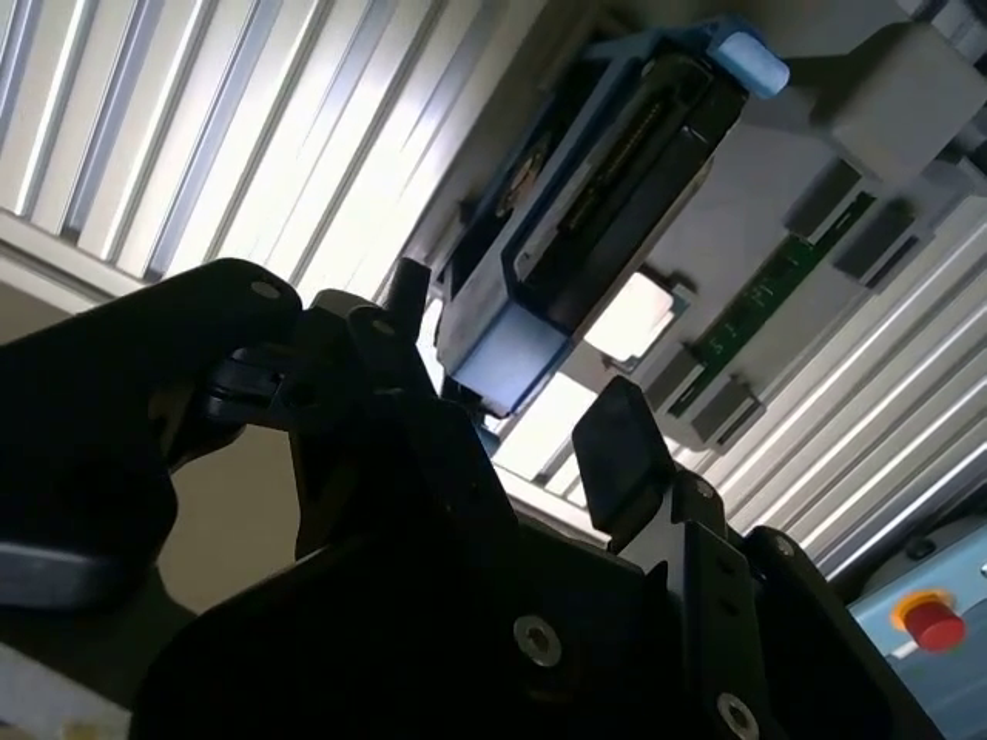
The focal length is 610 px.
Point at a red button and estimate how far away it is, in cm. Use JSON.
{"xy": [933, 625], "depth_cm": 35.9}
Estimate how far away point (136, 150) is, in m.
0.277
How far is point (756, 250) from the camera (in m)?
0.303
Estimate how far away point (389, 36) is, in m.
0.260
